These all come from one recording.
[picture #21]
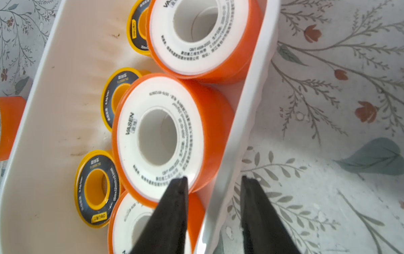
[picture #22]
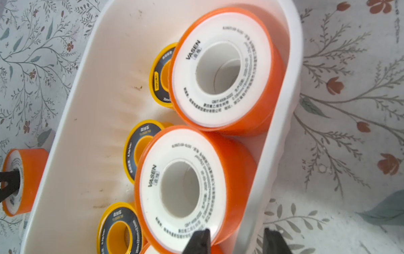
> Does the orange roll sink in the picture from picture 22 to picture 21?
No
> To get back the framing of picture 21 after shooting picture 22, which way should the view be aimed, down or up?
Down
